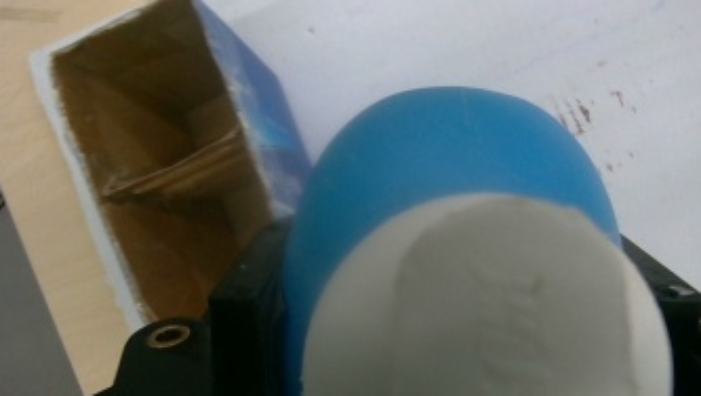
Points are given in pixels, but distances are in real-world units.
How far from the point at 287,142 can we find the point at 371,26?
0.151m

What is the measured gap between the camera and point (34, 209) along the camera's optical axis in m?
0.502

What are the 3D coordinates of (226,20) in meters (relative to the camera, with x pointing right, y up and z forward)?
(-0.118, 0.171, 0.457)

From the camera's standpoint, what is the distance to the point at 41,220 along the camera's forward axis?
1.643 ft

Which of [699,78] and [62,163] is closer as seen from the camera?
[699,78]

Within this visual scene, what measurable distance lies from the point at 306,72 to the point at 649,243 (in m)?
0.357

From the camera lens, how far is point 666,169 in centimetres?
39.5

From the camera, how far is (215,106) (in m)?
0.450

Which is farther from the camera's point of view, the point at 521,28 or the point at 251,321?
the point at 521,28

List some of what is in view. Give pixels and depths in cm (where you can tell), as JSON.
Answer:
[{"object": "bottle", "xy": [447, 173]}, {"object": "box", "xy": [167, 173], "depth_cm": 30.7}]

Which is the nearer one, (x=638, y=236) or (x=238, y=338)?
(x=238, y=338)

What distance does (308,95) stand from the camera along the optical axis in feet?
1.453

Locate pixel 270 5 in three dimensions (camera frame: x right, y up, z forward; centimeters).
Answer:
(-7.5, 18.4, 45.2)

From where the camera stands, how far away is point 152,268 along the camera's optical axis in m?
0.309

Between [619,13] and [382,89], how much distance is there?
22.9cm

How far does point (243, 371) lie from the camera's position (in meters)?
0.076

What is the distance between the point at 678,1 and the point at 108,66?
1.573 ft

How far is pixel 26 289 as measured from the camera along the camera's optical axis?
1227 millimetres
